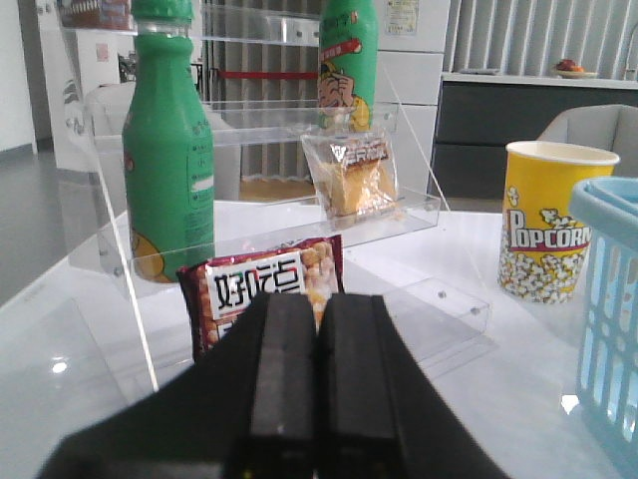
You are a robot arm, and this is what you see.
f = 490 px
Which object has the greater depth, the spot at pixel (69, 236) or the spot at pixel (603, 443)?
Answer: the spot at pixel (69, 236)
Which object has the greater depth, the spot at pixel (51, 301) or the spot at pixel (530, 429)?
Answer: the spot at pixel (51, 301)
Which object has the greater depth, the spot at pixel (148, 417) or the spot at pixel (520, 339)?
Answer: the spot at pixel (520, 339)
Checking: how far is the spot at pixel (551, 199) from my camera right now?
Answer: 0.545 metres
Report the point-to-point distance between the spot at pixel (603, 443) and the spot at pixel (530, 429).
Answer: 0.051 metres
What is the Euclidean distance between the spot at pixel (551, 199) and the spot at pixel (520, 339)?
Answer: 0.158 metres
